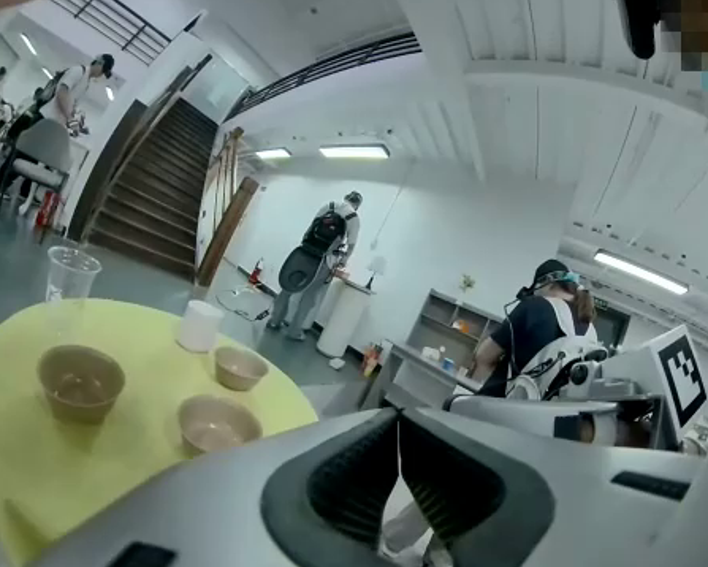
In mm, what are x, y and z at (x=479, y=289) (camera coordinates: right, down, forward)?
(1127, 45, 1968)

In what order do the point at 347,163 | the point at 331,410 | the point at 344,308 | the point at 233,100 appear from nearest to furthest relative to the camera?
the point at 331,410
the point at 344,308
the point at 347,163
the point at 233,100

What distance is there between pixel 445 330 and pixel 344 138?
290.3cm

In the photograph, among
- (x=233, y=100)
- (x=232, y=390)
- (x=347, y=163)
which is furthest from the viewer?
(x=233, y=100)

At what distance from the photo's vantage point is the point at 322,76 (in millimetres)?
2881

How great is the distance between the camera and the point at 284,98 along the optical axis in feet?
9.547

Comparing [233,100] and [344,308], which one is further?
[233,100]

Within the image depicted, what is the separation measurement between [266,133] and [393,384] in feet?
15.033

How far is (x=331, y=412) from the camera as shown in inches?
67.50

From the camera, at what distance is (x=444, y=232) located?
91.68 inches

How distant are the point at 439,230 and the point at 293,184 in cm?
303.0

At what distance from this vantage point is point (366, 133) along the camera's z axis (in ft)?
9.251

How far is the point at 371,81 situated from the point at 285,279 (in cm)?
199.6

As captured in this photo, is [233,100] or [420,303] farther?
[233,100]

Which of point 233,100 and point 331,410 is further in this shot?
point 233,100

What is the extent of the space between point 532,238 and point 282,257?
3.385 metres

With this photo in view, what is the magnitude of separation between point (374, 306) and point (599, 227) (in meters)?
2.771

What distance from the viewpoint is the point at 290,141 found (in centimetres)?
394.0

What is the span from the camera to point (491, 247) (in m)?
2.000

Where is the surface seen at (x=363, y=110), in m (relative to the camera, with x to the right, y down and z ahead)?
(0.048, -1.970, 2.399)

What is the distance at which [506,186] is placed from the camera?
2.071 metres

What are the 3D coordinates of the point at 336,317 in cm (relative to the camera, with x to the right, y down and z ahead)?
(-16.4, 31.4, 220.9)

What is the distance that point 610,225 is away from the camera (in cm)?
166.9
